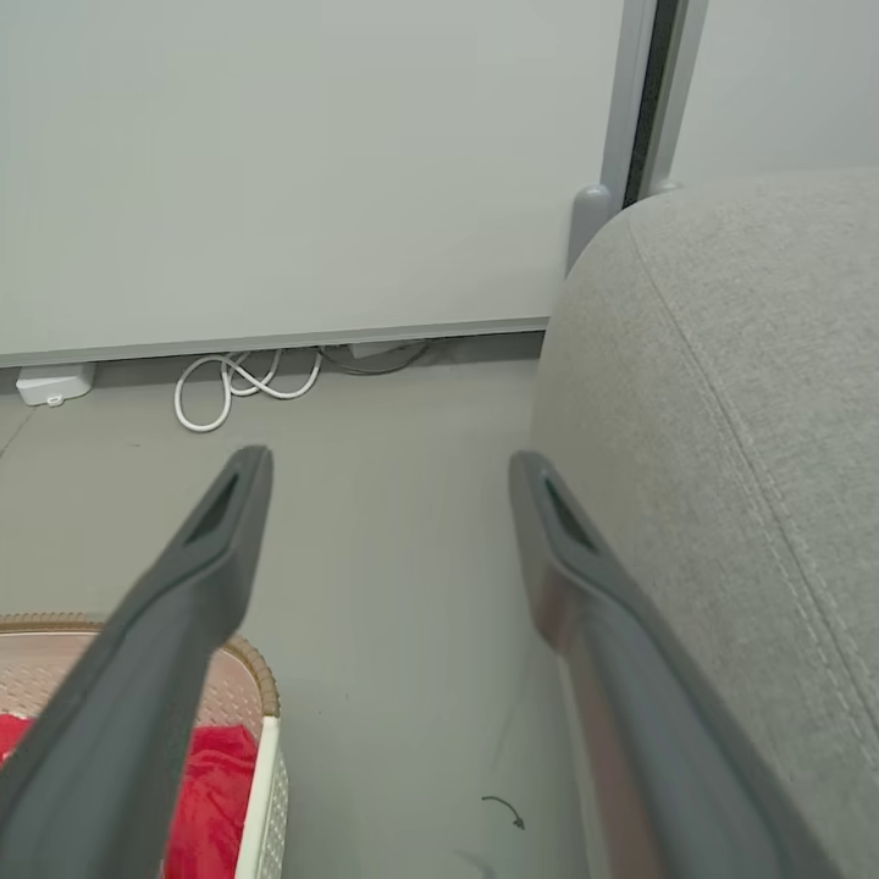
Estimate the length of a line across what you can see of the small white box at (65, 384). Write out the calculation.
Actual span ≈ 10.0 cm
Endpoints: (17, 388), (92, 383)
Span in the image = √((92 − 17)² + (388 − 383)²) = 75 px
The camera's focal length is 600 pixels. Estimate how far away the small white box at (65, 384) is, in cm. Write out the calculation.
Distance from the camera = focal length × actual span ÷ span in the image = 600 × 10.0 ÷ 75 = 80.0 cm
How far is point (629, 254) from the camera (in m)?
0.346
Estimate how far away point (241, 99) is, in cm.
58.0
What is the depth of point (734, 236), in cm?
30.7
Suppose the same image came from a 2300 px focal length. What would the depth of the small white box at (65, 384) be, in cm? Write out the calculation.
Distance from the camera = focal length × actual span ÷ span in the image = 2300 × 10.0 ÷ 75 = 306.7 cm
